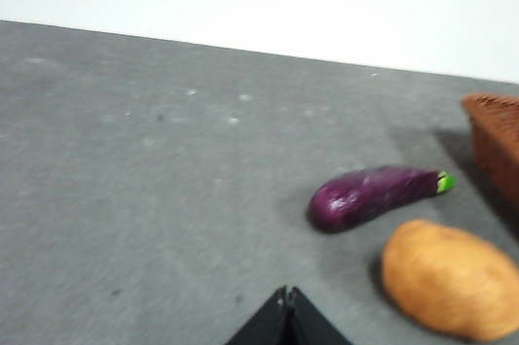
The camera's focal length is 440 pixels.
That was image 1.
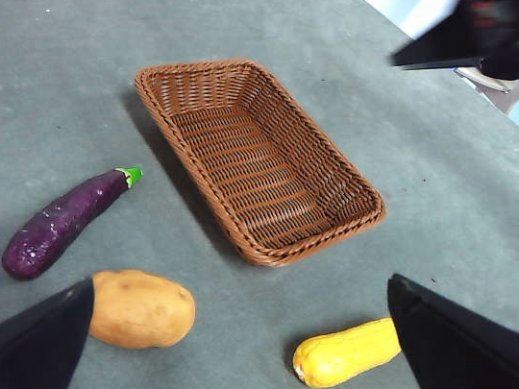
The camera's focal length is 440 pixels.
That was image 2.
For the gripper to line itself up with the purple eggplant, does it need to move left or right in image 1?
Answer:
right
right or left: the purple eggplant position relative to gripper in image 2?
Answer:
left
